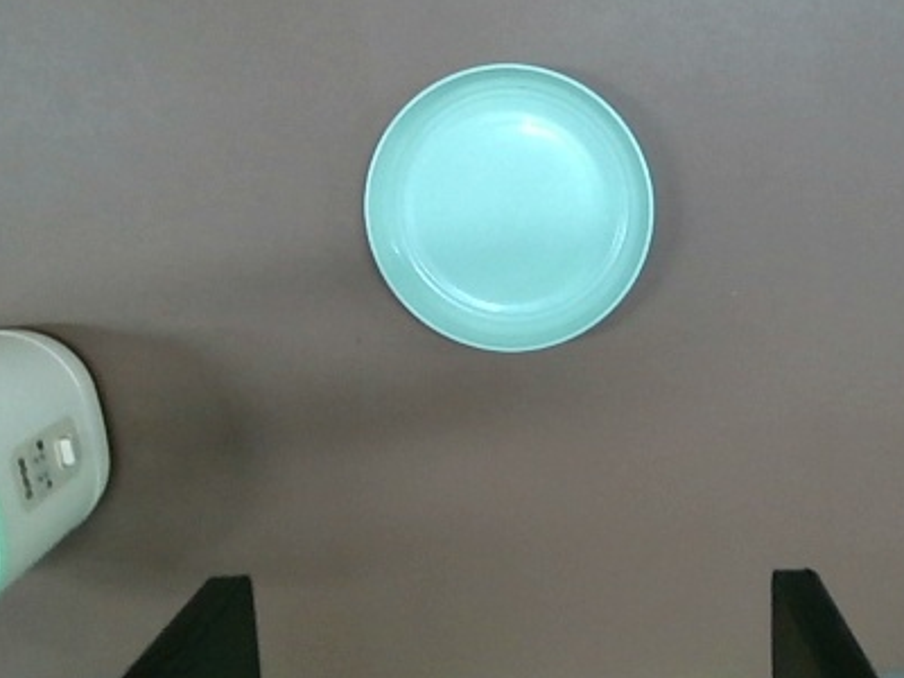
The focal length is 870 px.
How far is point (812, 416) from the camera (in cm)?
64.9
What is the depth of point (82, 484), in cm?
60.9
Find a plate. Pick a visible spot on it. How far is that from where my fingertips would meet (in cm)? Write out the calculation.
Where the fingertips would meet: pixel (522, 563), depth ~ 15.5 cm
Plate: pixel (509, 184), depth ~ 61.3 cm
Ahead = object depth - fingertip depth = 61.3 - 15.5 = 45.8 cm
Right of the fingertips ~ -3.8 cm
Down from the fingertips ~ -10.9 cm
Total distance = sqrt(ahead**2 + right**2 + down**2) = sqrt(45.8**2 + (-3.8)**2 + (-10.9)**2) = 47.2 cm
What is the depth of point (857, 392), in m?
0.645
